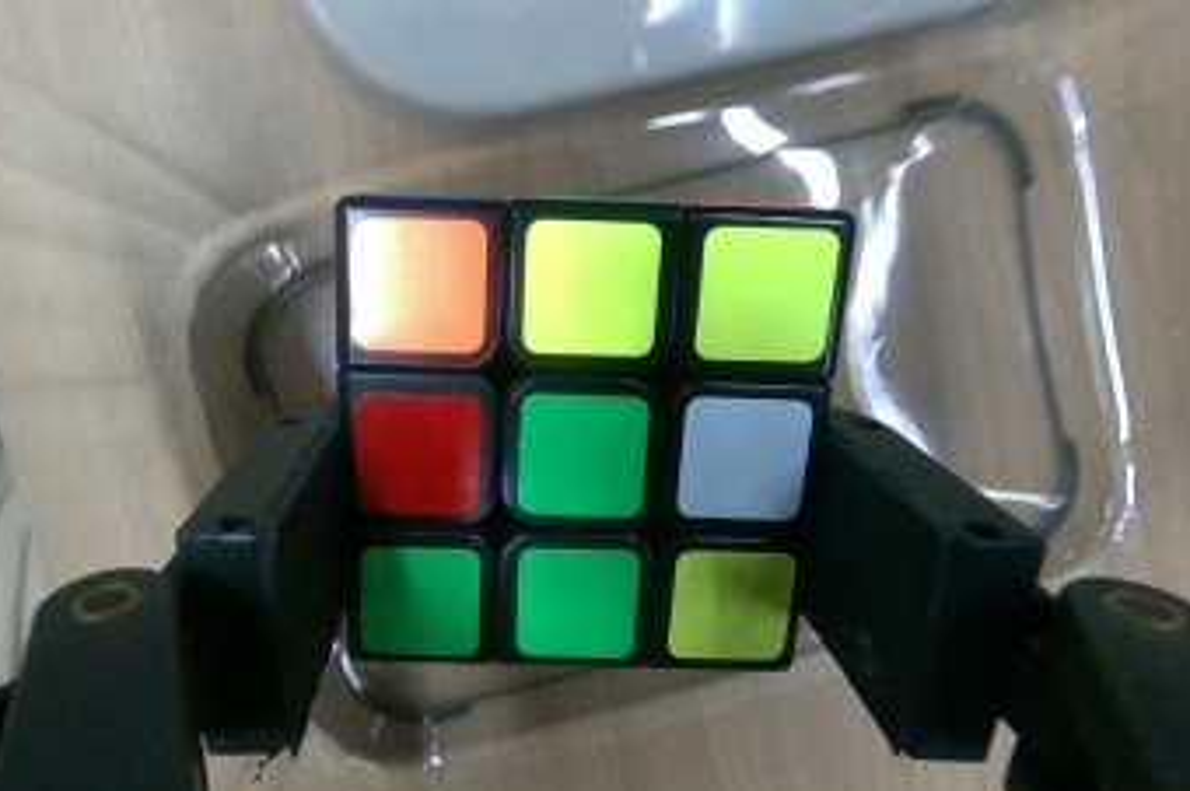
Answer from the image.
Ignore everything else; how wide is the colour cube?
Around 0.058m.
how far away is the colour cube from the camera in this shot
Around 0.091m.
